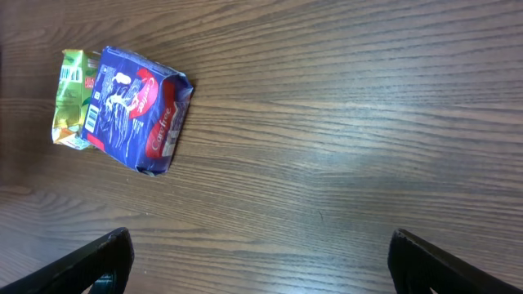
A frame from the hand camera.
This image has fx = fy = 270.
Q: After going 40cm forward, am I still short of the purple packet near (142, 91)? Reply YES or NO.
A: NO
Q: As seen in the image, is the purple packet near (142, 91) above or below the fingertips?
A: above
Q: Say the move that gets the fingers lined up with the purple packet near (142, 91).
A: 13.4cm to the left; 0.3cm up
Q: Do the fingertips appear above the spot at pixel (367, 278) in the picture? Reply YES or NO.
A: YES
